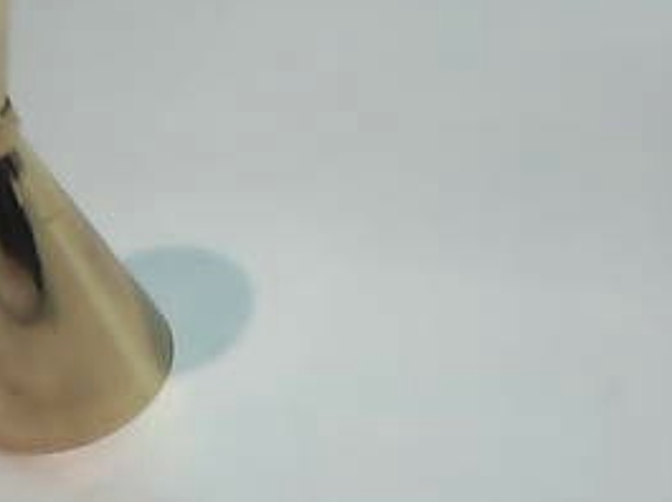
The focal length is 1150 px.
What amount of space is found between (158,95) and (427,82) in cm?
8.1

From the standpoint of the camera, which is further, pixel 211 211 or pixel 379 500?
pixel 211 211

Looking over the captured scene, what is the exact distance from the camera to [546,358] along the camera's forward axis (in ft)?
0.84

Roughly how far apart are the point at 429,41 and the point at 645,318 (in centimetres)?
12.8

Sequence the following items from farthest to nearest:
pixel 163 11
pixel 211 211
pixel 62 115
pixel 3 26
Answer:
pixel 163 11 → pixel 62 115 → pixel 211 211 → pixel 3 26

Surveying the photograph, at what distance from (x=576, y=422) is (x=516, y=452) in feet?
0.05

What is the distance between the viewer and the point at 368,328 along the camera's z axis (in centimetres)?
26.8

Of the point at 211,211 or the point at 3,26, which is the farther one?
the point at 211,211

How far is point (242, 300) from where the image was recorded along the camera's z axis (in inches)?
10.97

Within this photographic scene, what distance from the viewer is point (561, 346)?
259 millimetres

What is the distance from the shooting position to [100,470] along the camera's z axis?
244mm

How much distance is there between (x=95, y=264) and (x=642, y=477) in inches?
4.76

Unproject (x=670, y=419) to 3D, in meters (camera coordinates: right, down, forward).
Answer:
(0.069, 0.035, 0.241)

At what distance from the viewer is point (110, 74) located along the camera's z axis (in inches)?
14.14

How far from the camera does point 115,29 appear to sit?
0.38m

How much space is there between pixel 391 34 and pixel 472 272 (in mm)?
111

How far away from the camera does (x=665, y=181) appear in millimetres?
298

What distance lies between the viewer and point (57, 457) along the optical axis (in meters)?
0.25

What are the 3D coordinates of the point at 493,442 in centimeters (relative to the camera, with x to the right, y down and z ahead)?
(3.3, 4.0, 24.1)

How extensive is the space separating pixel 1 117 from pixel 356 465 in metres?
0.10

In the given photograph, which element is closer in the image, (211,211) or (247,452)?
(247,452)

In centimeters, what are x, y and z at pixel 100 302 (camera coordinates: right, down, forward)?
(-5.0, 1.1, 24.5)

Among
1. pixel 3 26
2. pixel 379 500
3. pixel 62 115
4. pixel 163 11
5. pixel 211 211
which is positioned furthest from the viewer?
pixel 163 11
